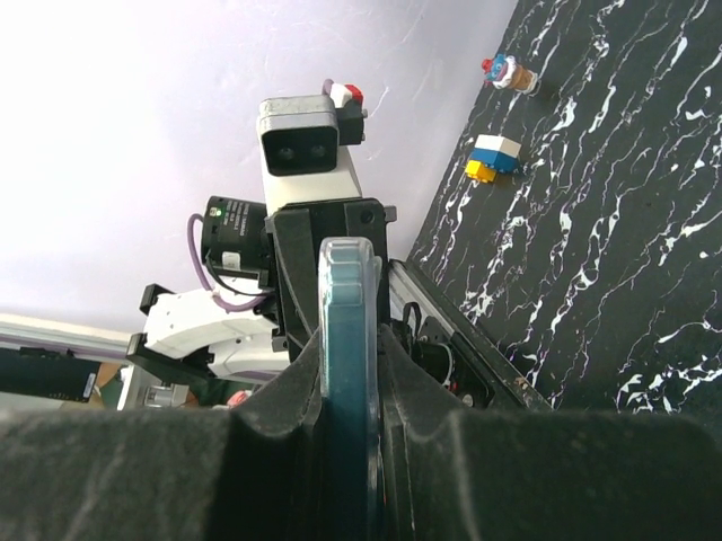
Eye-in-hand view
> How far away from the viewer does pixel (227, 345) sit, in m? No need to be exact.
Maybe 0.55 metres.
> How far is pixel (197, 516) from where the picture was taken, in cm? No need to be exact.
3 centimetres, roughly.
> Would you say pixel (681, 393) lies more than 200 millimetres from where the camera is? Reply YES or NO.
YES
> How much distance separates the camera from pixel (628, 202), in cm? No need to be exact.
Roughly 43 centimetres.
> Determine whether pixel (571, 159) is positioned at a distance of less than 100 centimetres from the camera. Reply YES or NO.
YES
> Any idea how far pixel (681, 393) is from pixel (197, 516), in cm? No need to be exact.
The distance is about 42 centimetres.
